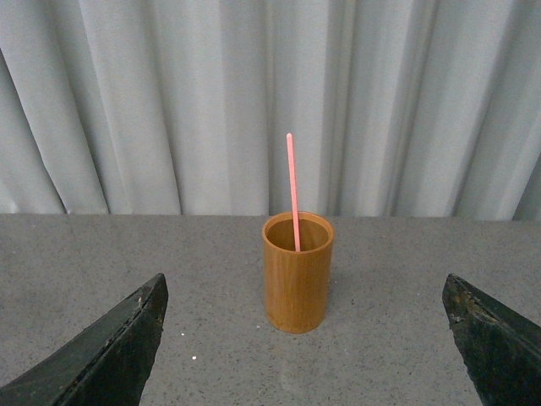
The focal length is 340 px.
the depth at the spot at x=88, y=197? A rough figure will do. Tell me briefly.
It's roughly 641 millimetres from the lens.

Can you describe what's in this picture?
A brown cup with a thin pink stick standing in it sits on a speckled grey surface in front of a pale grey curtain, with two dark gripper fingers at the lower edges.

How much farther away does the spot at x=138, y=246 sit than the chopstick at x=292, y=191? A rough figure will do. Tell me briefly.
Roughly 161 millimetres farther from the camera.

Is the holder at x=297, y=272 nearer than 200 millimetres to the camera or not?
No

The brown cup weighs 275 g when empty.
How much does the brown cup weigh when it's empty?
The brown cup weighs 275 g when empty.

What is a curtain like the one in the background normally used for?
Covering windows or screening off a space.

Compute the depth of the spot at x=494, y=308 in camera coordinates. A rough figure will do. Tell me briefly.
About 82 millimetres.

